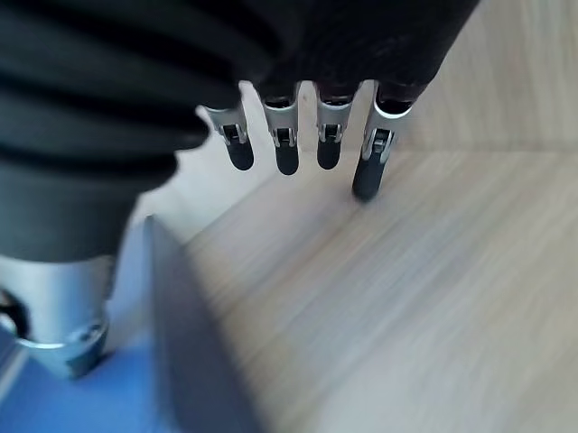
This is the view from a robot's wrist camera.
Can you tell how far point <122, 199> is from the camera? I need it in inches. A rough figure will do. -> Roughly 2 inches from the viewpoint.
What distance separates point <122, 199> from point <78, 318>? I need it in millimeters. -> Best guess: 53 millimeters.
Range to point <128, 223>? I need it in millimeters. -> Its depth is about 62 millimeters.
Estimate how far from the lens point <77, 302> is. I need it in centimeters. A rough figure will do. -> About 7 centimeters.
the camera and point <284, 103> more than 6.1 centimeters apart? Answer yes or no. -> Yes
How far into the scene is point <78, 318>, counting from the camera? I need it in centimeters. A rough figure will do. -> It's roughly 8 centimeters from the lens.
